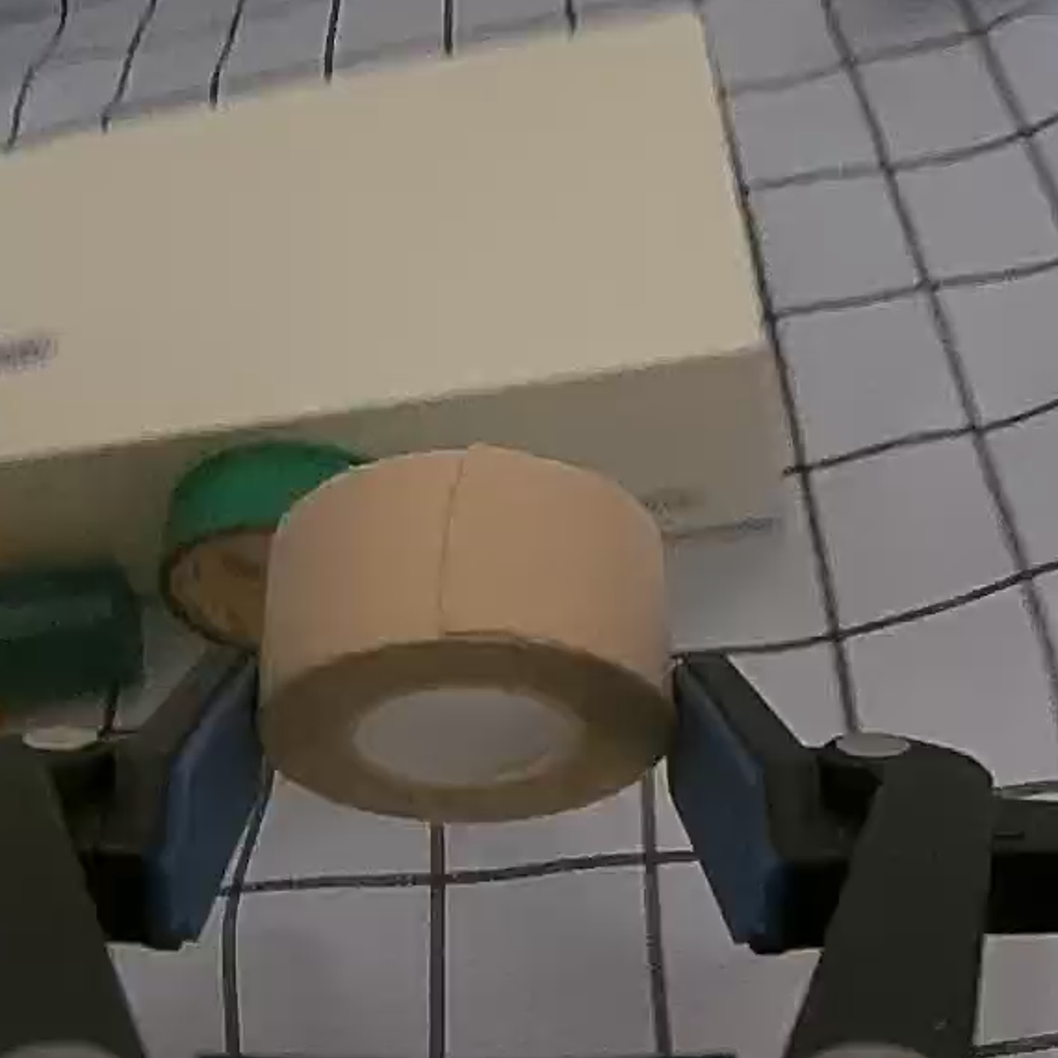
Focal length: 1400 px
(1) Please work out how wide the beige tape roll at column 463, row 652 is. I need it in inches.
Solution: 1.4 inches
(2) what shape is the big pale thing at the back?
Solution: a rectangular box shape
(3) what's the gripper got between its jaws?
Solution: a beige roll of tape
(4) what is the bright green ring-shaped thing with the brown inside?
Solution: a roll of green tape
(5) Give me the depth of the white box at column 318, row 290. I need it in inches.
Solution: 9.2 inches
